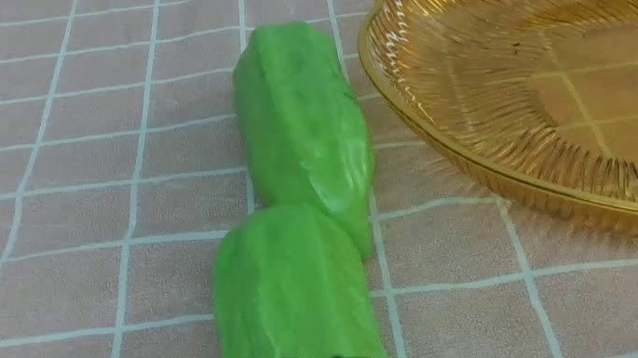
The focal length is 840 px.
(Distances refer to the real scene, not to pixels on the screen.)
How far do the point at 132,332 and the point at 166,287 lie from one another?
22 millimetres

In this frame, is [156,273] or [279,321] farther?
[156,273]

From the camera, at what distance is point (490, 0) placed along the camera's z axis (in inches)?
16.10

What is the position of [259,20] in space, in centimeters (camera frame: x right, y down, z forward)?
(-3.2, -8.4, 44.7)

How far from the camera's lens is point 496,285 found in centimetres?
28.8

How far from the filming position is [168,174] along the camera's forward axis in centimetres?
35.4

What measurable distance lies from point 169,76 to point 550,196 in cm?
21.1

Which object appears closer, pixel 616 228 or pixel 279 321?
pixel 279 321

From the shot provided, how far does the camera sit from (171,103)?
0.40 metres

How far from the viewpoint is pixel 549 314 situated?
27.6 cm

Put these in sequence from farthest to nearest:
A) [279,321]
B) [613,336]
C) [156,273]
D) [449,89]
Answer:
1. [449,89]
2. [156,273]
3. [613,336]
4. [279,321]

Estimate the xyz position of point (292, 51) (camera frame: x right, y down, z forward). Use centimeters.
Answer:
(-1.1, -5.1, 34.1)

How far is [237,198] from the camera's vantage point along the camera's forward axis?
0.34m

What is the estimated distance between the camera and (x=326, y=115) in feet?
1.01

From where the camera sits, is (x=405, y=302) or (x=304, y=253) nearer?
(x=304, y=253)

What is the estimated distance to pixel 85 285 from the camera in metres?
0.31

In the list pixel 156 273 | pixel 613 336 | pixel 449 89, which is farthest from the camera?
pixel 449 89

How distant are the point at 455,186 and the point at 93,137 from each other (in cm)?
16.6

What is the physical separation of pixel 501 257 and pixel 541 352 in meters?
0.04

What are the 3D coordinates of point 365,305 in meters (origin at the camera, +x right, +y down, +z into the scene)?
(0.014, 0.037, 0.247)

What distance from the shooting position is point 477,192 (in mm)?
325

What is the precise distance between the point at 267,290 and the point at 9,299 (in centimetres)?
11.9
